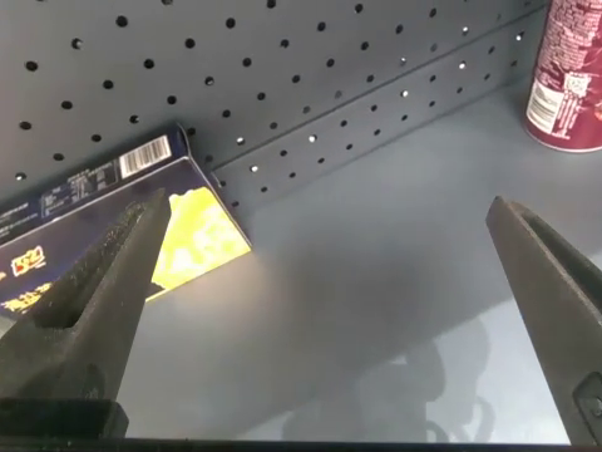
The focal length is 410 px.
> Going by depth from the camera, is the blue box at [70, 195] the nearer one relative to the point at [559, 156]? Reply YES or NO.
YES
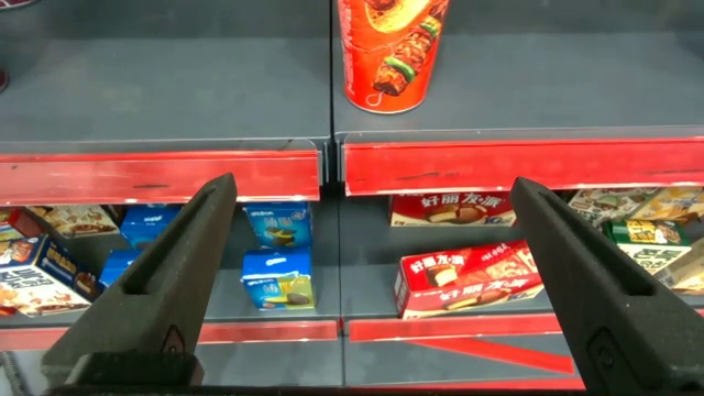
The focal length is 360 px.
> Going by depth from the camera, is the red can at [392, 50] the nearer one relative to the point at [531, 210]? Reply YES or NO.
NO
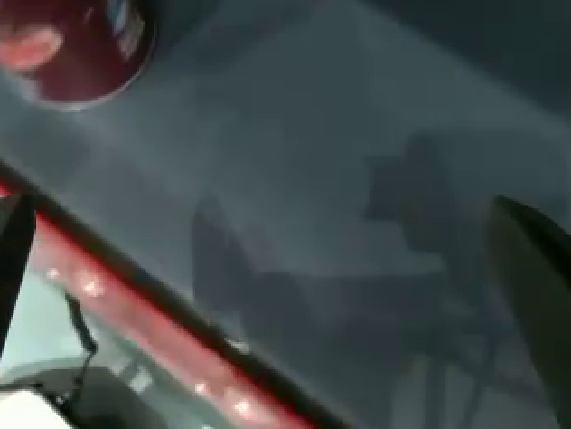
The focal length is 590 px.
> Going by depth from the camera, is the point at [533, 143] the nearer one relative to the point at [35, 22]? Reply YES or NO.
NO
